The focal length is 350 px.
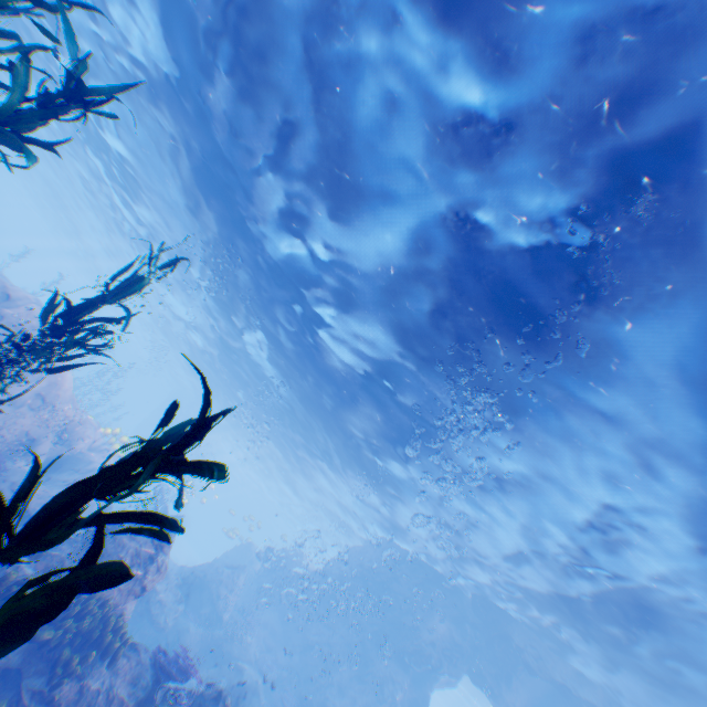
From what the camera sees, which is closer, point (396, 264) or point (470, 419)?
point (396, 264)

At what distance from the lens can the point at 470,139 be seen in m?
6.58

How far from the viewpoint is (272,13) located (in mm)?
7883

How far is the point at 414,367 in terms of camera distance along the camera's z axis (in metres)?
11.6

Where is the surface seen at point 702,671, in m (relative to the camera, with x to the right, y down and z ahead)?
(10.35, 9.43, 10.50)

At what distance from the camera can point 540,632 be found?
54.4 ft

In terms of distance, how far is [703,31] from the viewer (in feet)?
13.7

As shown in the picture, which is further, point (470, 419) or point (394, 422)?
point (394, 422)

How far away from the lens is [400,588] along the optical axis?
21.6 meters

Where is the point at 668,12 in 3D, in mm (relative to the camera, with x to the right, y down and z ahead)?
(3809, -4116, 4270)

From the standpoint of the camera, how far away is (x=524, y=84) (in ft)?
18.3

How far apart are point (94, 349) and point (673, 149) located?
8272 mm

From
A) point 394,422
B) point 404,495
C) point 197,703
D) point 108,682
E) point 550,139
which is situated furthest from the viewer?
point 404,495

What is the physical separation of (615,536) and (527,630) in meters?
11.3

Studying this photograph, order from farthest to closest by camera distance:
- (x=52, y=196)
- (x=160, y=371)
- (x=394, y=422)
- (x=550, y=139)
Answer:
(x=160, y=371) → (x=52, y=196) → (x=394, y=422) → (x=550, y=139)

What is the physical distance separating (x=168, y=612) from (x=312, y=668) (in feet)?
31.2

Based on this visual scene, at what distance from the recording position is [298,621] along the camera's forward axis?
876 inches

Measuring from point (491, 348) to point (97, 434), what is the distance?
17968 millimetres

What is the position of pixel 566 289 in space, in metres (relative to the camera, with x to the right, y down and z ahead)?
(4.17, -1.25, 6.94)

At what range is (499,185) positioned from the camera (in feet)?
21.9

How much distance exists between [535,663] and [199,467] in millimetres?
21555

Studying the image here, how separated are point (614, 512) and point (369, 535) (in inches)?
860

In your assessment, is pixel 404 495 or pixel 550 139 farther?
pixel 404 495
